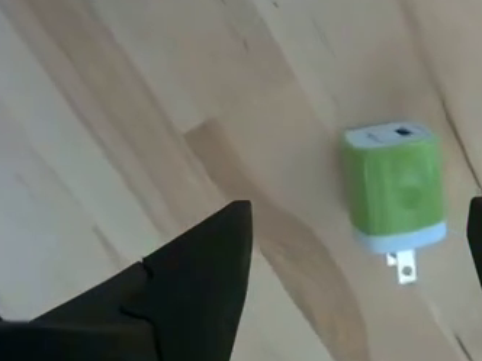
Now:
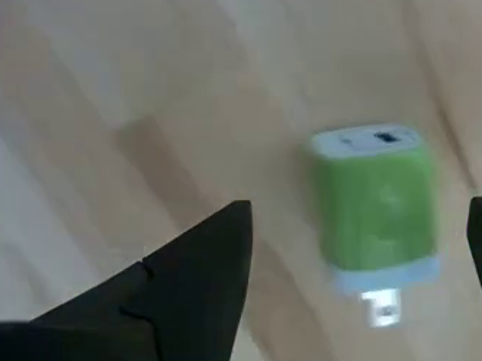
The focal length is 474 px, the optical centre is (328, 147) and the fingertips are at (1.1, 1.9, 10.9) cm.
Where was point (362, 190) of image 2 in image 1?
[384, 173]
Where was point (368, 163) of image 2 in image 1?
[388, 152]
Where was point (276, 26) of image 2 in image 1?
[314, 47]
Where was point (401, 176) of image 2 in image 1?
[415, 161]
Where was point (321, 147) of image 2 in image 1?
[351, 140]
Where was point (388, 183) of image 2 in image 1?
[405, 167]
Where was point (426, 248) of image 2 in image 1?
[435, 217]
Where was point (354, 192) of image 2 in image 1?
[378, 174]
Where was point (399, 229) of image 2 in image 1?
[414, 202]
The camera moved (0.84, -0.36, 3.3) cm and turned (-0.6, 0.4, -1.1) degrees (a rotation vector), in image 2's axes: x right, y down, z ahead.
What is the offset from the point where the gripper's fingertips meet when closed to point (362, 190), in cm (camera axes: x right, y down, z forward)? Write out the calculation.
In image 1: (384, 173)
Lens distortion: small
Corrected for the turn = (384, 173) rotated by (0.6, -0.4, 1.1) degrees = (380, 169)
Disparity in y = 169 - 190 = -21 px
Pixels from centre = 169 - 147 = 22 px
Depth = (focal length · move down - pixels from centre · move ahead) / disparity = (474 · (-0.36) - 22 · 3.3) / (-21) = (-170.64 - 72.6) / (-21) = -243.24 / (-21) = 11.6 cm
Right of the camera = (x - centre x) · depth / focal length = (362 - 328) · 11.6 / 474 = 0.8 cm
Down from the camera = (y - centre y) · depth / focal length = (190 - 147) · 11.6 / 474 = 1.1 cm
From the fingertips = (right, down, depth) - fingertips = (0.8, 1.1, 11.6) - (1.1, 1.9, 10.9) = (-0.3, -0.8, 0.7) cm
Between the fingers? maybe
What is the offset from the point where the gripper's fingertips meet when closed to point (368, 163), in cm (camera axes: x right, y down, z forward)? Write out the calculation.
In image 1: (388, 152)
Lens distortion: small
Corrected for the turn = (388, 152) rotated by (0.6, -0.4, 1.1) degrees = (385, 148)
Disparity in x = 385 - 368 = 17 px
Pixels from centre = 385 - 328 = 57 px
Depth = (focal length · move right - pixels from centre · move ahead) / disparity = (474 · 0.84 - 57 · 3.3) / 17 = (398.16 - 188.1) / 17 = 210.06 / 17 = 12.4 cm
Right of the camera = (x - centre x) · depth / focal length = (368 - 328) · 12.4 / 474 = 1.0 cm
Down from the camera = (y - centre y) · depth / focal length = (163 - 147) · 12.4 / 474 = 0.4 cm
From the fingertips = (right, down, depth) - fingertips = (1.0, 0.4, 12.4) - (1.1, 1.9, 10.9) = (-0.1, -1.5, 1.5) cm
Between the fingers? no
